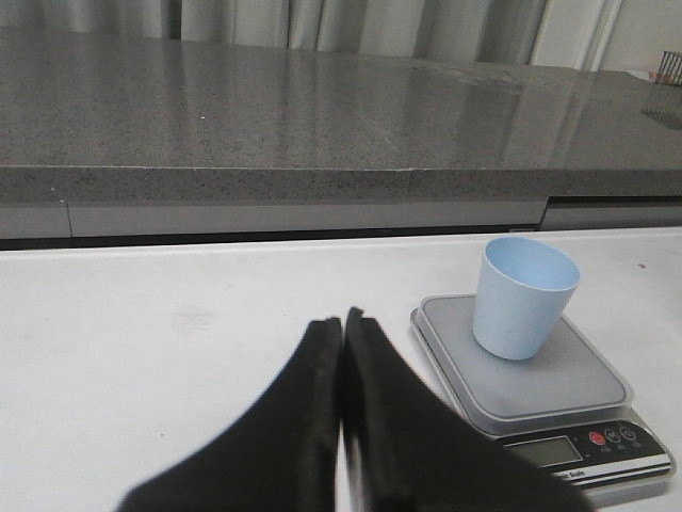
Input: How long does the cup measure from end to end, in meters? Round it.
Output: 0.10
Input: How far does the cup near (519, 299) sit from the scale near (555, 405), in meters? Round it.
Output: 0.09
